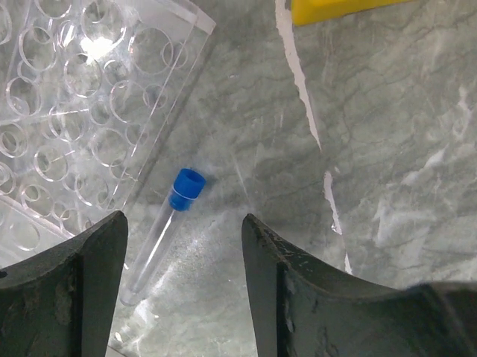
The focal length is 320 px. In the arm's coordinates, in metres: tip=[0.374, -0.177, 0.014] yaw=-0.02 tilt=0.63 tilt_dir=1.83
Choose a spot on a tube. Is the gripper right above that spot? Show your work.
Tube: pixel (190, 181)
Going straight down, the gripper lands at: (188, 211)
Offset right in the image ≈ 0.004 m
Offset up in the image ≈ 0.018 m
Image right, in the arm's axes = (cos(yaw), sin(yaw)) = (cos(-0.02), sin(-0.02)) = (1.000, -0.020)
Image up, in the arm's axes = (-sin(yaw), cos(yaw)) = (0.020, 1.000)
Move = offset right · image right + offset up · image up = 0.004 · (1.000, -0.020) + 0.018 · (0.020, 1.000) = (0.004, 0.018) m
Target = tip + move = (0.374, -0.177) + (0.004, 0.018) = (0.378, -0.159) m
Length of the move = √(0.004² + 0.018²) = 0.018 m
Lined up (within 0.02 m)? 0.018 < 0.02, so yes
